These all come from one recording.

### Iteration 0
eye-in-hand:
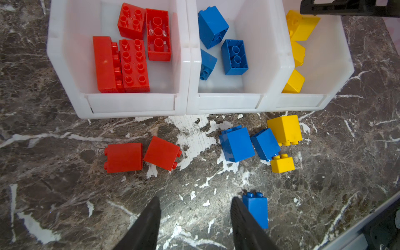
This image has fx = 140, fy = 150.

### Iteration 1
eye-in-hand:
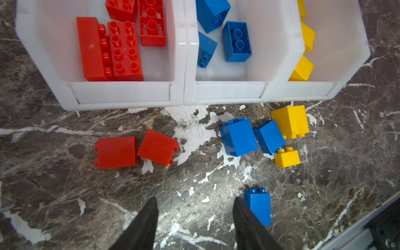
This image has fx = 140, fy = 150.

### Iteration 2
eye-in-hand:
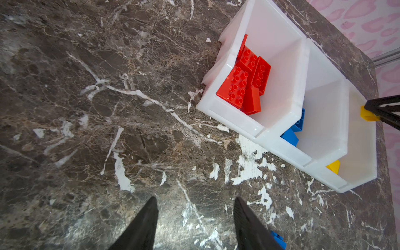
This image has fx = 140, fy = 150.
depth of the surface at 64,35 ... 16.9 centimetres
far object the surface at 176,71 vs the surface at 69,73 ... the surface at 176,71
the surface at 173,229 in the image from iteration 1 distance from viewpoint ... 17.7 centimetres
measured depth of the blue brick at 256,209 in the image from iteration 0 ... 20.2 centimetres
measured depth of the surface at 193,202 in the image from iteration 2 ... 20.1 centimetres
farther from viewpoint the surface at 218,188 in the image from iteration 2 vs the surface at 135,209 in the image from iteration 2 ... the surface at 218,188 in the image from iteration 2
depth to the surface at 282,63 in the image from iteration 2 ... 24.4 centimetres
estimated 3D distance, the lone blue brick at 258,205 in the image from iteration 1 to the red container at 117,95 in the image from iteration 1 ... 21.6 centimetres
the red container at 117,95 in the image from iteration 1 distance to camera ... 14.4 centimetres
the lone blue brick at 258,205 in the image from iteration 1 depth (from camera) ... 19.1 centimetres
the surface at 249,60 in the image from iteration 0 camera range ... 22.5 centimetres
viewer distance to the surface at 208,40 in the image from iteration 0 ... 22.4 centimetres
